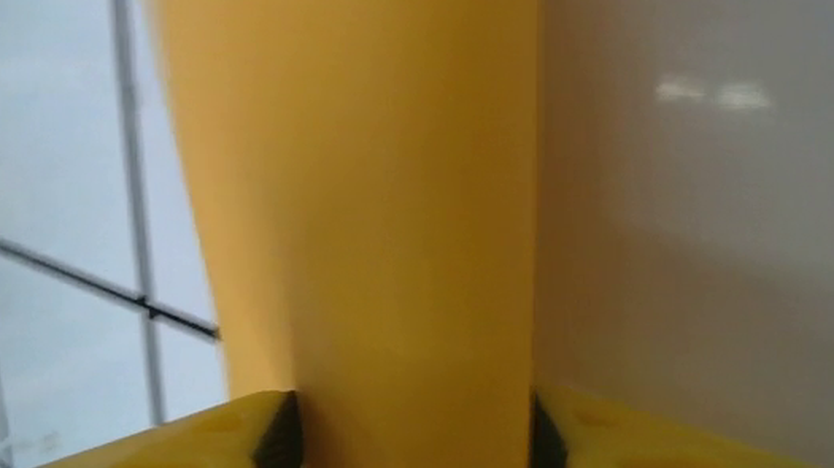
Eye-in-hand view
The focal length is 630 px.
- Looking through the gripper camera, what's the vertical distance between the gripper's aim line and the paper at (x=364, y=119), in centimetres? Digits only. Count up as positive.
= 3.9
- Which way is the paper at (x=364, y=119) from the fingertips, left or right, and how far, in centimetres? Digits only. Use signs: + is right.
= -0.7
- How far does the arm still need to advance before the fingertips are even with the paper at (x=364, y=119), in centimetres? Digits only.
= 2.3
